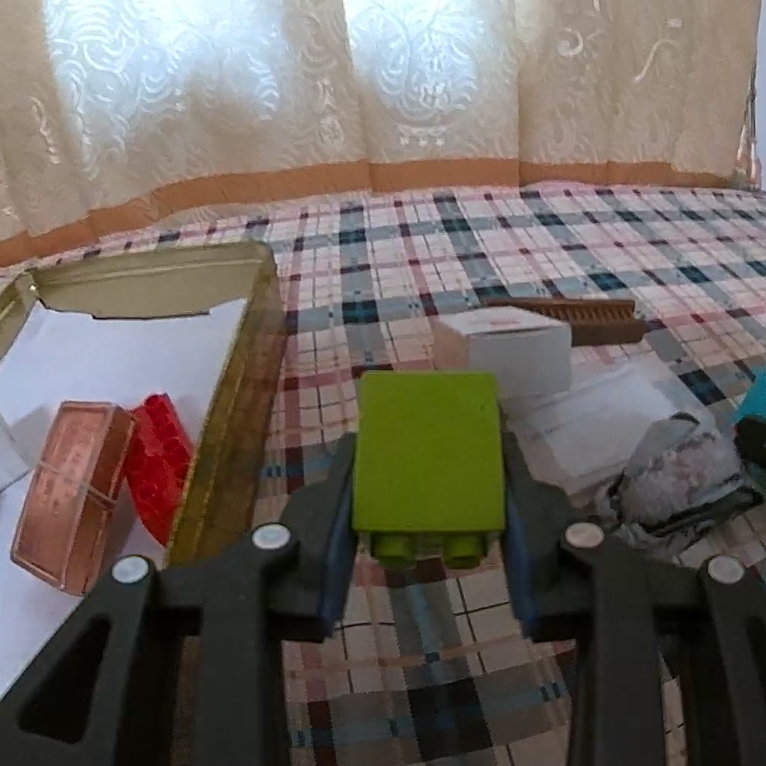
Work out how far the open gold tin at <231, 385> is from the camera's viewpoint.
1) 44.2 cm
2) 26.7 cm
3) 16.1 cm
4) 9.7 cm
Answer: 3
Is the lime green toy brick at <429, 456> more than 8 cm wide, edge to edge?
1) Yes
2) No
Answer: 2
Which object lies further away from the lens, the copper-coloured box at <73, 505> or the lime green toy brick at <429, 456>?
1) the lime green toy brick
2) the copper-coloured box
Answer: 2
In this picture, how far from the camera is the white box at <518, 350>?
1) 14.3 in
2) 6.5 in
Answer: 2
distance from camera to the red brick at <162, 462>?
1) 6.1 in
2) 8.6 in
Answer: 1
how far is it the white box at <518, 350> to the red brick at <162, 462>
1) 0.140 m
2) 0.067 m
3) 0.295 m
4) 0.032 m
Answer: 1
